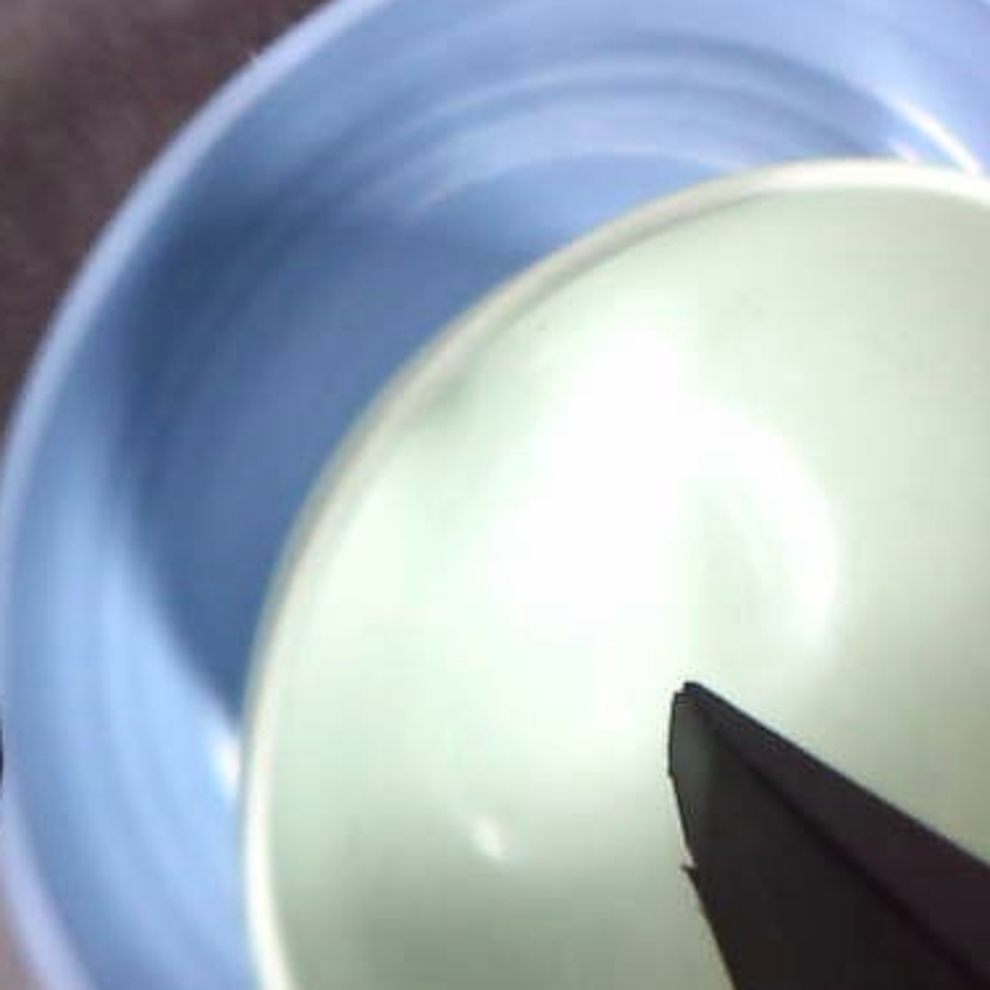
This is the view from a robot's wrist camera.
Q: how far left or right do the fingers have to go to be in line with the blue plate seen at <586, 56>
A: right by 34 millimeters
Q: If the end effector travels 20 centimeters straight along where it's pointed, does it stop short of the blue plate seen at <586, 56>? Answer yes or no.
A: no
